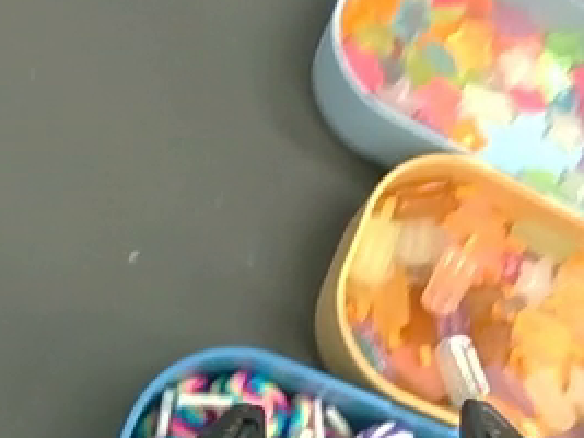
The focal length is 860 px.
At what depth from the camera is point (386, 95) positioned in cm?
36.2

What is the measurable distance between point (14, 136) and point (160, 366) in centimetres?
10.4

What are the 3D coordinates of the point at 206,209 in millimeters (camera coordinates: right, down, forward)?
(-34, -3, 348)

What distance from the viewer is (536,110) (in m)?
0.39

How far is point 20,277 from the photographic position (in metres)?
0.32

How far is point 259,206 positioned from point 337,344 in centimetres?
7.5

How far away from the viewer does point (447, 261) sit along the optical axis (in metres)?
0.34

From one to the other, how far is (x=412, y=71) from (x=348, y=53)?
2.9cm

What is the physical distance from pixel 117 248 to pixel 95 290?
0.061 ft

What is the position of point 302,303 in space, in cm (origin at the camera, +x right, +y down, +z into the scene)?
(0.5, 3.4, 34.4)

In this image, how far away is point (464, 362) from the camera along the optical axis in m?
0.33

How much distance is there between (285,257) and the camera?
0.35 meters

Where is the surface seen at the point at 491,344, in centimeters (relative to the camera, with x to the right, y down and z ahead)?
(8.1, 5.1, 33.9)

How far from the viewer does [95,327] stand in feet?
1.05

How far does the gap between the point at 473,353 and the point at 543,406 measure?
0.128 feet

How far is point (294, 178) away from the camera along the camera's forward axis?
0.36 m

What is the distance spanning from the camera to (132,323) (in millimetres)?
325

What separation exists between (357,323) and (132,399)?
8.9cm

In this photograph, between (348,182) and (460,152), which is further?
(348,182)
